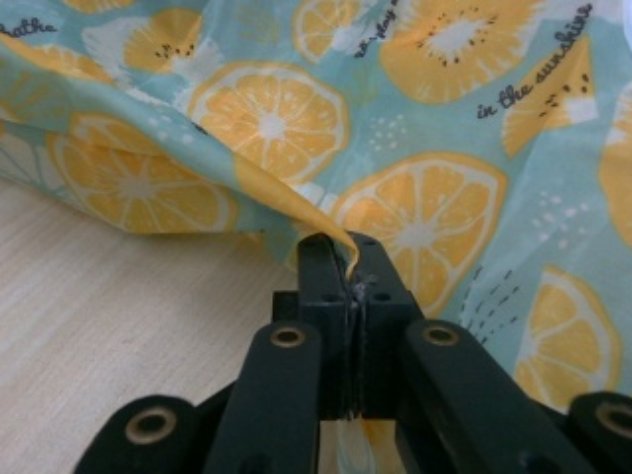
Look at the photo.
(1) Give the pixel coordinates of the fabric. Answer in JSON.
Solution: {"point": [318, 212]}
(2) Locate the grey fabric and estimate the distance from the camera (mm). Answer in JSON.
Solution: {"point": null, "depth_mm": null}
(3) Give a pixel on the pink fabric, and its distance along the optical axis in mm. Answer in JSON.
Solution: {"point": null, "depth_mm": null}
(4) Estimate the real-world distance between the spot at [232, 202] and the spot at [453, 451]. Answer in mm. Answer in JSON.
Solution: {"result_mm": 80}
